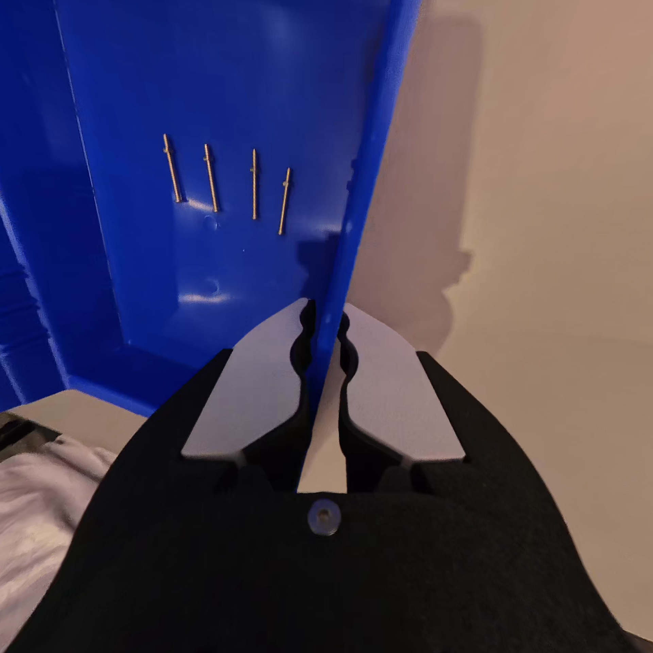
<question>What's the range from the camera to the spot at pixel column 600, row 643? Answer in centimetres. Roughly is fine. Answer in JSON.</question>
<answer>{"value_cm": 4}</answer>
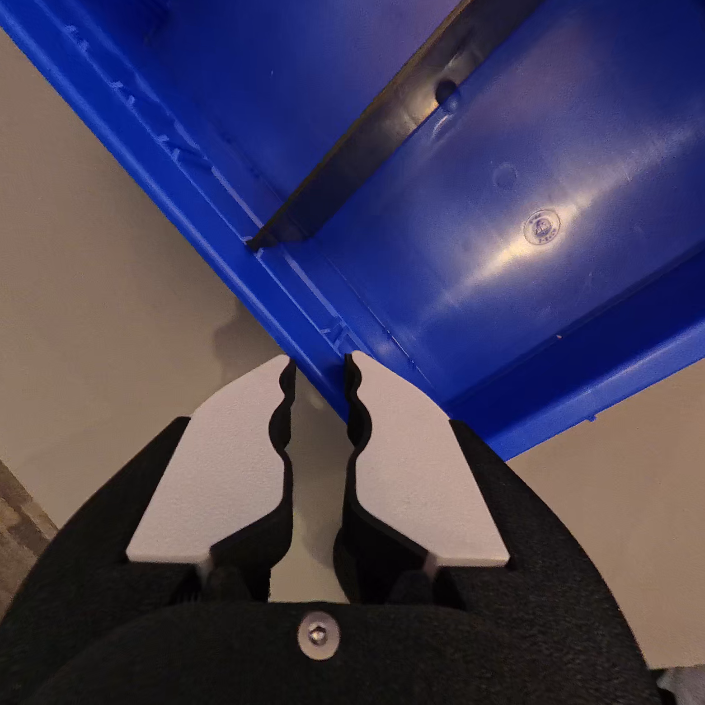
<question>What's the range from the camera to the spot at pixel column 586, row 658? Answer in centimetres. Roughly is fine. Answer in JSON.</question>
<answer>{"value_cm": 5}</answer>
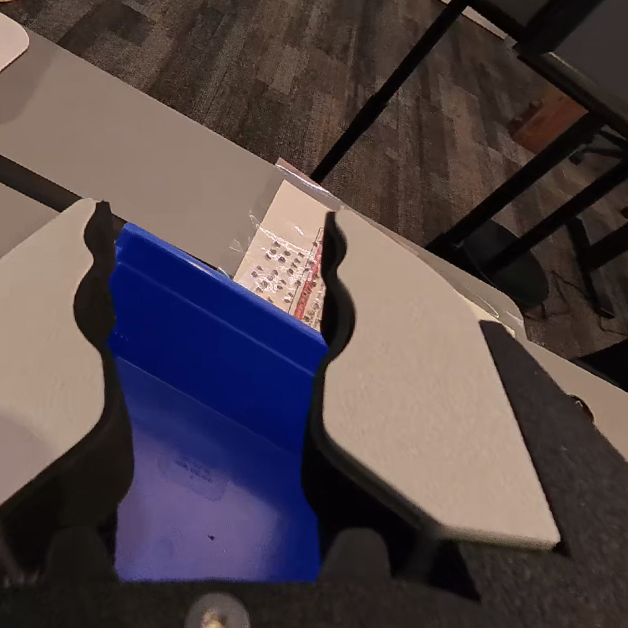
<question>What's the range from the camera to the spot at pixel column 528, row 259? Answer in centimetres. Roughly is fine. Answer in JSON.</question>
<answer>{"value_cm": 207}</answer>
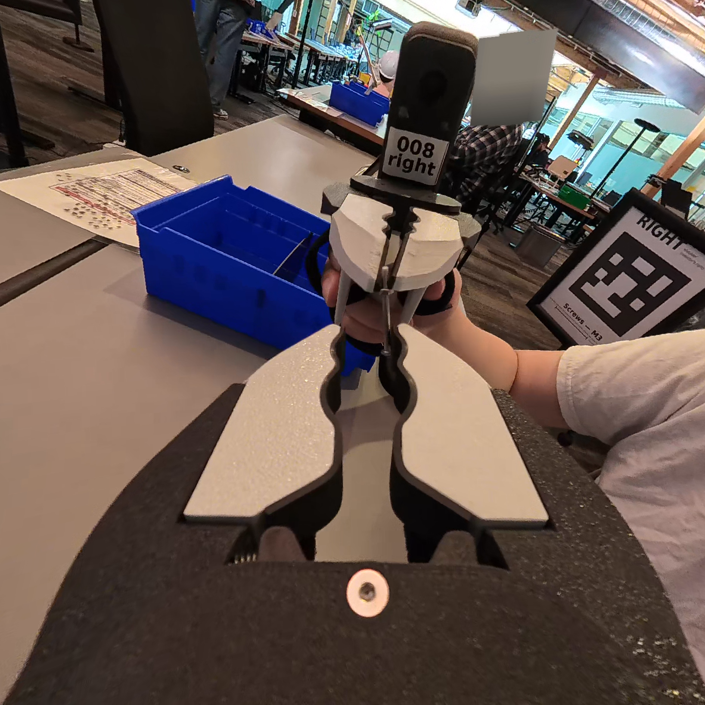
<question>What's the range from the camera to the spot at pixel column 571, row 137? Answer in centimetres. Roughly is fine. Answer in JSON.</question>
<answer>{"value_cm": 464}</answer>
